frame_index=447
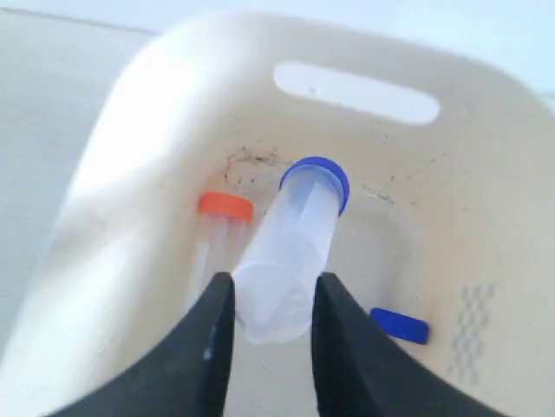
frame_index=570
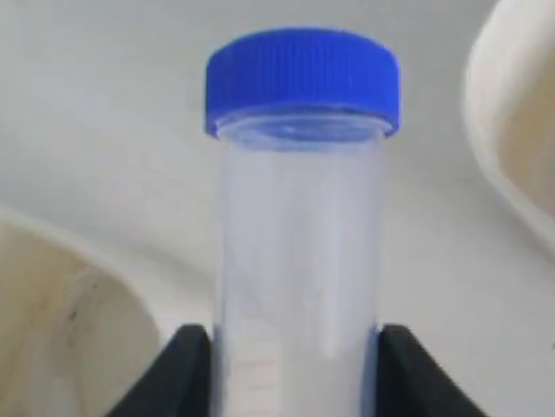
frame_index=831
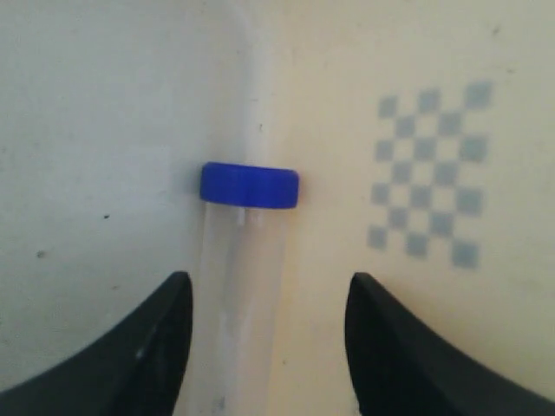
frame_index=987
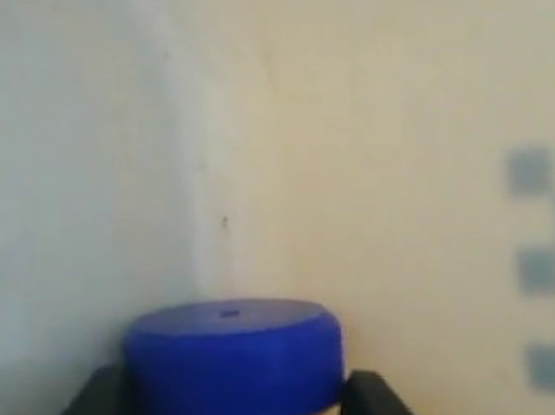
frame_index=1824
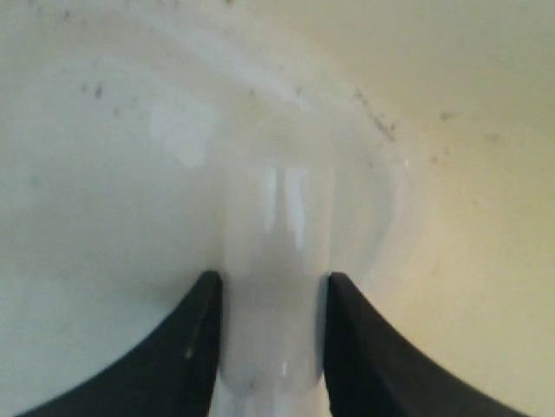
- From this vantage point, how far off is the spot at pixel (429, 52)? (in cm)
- 13.0cm
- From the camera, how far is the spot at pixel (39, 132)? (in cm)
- 10.0cm
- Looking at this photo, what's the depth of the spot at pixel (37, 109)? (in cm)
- 9.9cm
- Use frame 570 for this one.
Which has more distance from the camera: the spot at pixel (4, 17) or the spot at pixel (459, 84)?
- the spot at pixel (4, 17)
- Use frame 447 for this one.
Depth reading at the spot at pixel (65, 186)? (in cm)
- 30.6cm
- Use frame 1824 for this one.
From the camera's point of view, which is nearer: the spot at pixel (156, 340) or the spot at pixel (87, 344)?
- the spot at pixel (156, 340)
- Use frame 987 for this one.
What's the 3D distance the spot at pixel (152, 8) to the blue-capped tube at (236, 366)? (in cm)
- 6.2cm
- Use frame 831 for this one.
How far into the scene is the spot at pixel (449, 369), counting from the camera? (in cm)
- 7.3cm
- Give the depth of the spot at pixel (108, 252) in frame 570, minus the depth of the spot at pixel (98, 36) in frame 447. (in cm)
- 8.5cm
